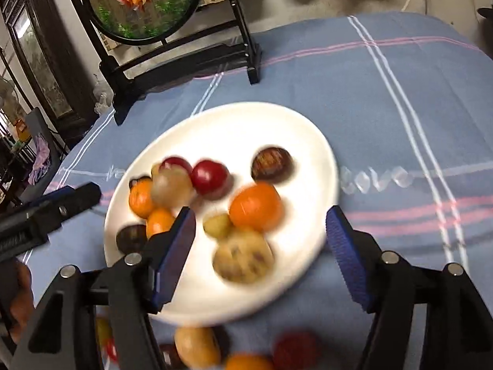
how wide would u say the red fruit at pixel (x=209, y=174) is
37 mm

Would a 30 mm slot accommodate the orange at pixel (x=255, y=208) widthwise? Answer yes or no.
No

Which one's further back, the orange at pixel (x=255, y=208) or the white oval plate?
The white oval plate

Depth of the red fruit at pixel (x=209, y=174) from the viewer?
225 mm

